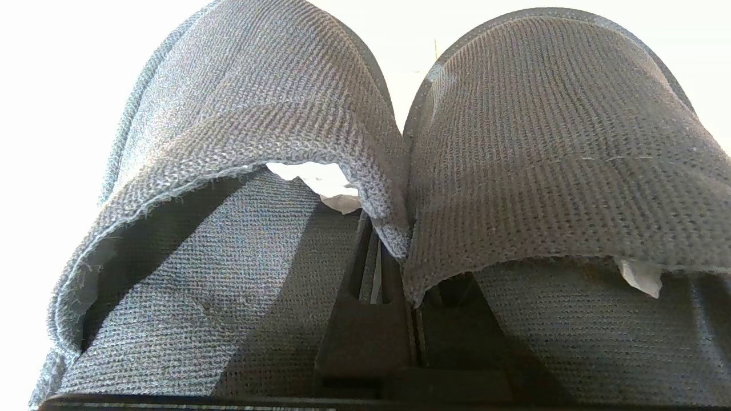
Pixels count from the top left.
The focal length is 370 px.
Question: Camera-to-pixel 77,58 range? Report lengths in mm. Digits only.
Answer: 460

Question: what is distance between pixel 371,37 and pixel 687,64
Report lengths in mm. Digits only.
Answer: 383

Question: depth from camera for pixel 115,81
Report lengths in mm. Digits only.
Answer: 468

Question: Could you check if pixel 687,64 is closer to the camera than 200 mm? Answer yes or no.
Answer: No.

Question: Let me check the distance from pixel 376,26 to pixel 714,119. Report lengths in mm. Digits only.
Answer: 441

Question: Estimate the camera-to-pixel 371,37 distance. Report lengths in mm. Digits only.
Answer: 442

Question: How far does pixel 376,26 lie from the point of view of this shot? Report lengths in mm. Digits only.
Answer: 443

